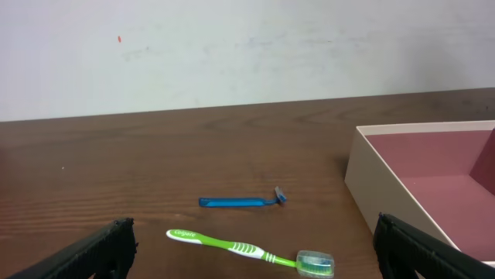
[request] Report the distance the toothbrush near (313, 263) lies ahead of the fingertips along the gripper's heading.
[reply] 9.7 centimetres
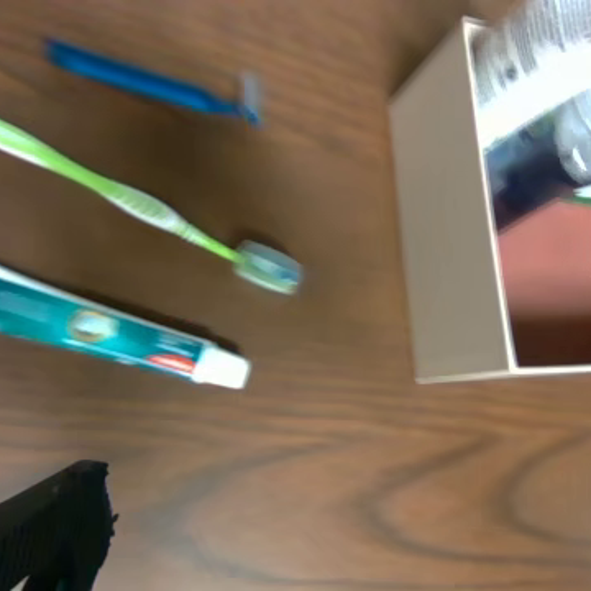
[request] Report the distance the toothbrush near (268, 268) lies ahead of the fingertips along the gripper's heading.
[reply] 19.8 centimetres
